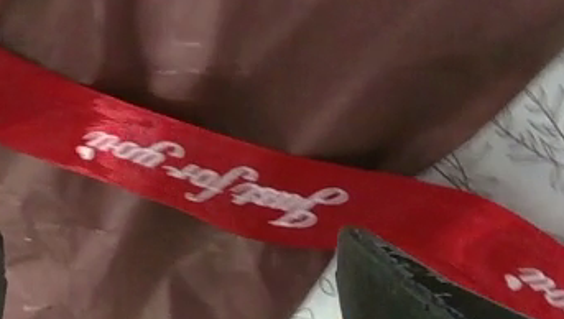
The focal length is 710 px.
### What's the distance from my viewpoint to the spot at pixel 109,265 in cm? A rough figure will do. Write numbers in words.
twenty-one centimetres

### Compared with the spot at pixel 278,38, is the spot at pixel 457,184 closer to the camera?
no

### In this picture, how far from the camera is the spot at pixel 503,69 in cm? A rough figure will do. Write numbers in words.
nineteen centimetres

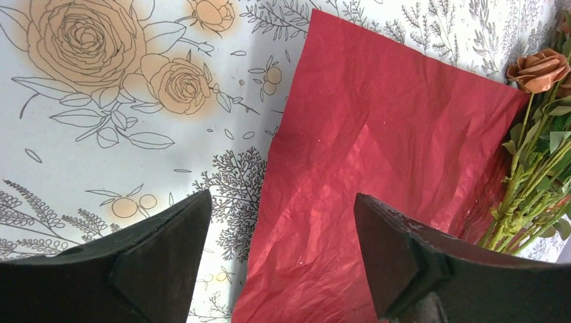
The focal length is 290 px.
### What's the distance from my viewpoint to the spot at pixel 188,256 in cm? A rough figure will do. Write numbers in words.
eleven centimetres

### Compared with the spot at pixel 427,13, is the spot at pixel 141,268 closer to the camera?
yes

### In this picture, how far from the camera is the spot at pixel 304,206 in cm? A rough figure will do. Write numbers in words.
twenty centimetres

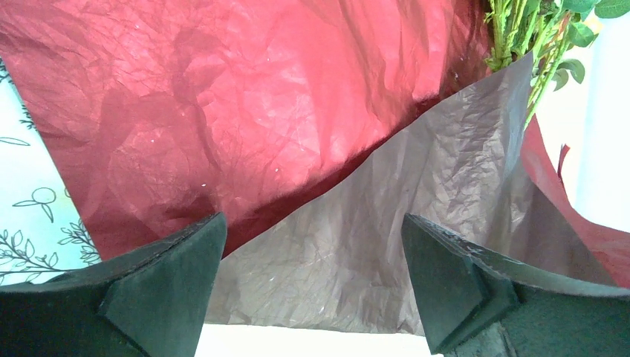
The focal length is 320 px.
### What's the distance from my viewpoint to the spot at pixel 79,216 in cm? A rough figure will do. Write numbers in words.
twelve centimetres

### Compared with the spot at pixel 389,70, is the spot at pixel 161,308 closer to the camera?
yes

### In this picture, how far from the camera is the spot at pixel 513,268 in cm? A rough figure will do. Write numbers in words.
eight centimetres

